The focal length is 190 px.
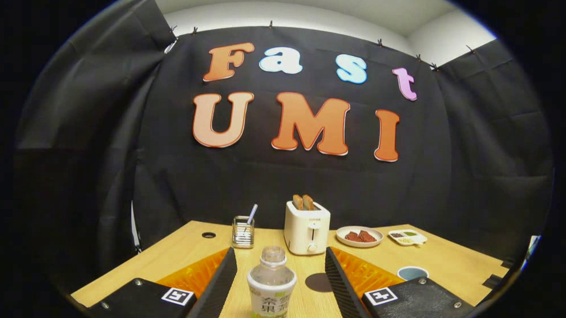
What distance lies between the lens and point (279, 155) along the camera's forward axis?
2.595ft

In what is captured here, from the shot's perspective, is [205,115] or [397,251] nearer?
[397,251]

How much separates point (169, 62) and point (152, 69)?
0.392ft

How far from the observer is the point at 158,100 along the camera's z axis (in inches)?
31.86

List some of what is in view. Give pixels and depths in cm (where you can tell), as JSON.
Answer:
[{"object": "round dark coaster", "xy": [319, 282], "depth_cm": 32.9}, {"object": "wooden table", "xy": [181, 248], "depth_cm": 44.3}, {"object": "white toaster", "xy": [306, 227], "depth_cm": 48.8}, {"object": "small clear bottle", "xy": [270, 293]}, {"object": "blue-rimmed cup", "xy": [413, 273]}, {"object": "small tray", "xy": [407, 237], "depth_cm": 54.5}]

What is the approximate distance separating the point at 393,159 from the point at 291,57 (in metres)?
0.811

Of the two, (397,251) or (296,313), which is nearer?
(296,313)

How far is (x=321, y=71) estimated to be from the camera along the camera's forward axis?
33.86 inches

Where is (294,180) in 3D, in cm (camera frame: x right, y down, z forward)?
(4.7, 10.6, 78.5)

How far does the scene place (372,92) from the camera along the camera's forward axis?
86.2cm

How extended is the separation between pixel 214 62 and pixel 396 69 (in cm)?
109.6

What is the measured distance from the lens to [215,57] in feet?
2.813

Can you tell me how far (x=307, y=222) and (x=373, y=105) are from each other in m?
0.752

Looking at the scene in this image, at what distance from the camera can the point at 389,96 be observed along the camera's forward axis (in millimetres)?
871

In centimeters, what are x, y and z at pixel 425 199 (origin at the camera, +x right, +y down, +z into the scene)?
(82.8, 24.2, 82.5)

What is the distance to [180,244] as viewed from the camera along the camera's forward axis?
46.8 centimetres

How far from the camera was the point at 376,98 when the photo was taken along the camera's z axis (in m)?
0.860

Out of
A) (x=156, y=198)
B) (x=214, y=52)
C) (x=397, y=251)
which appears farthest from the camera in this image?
(x=214, y=52)
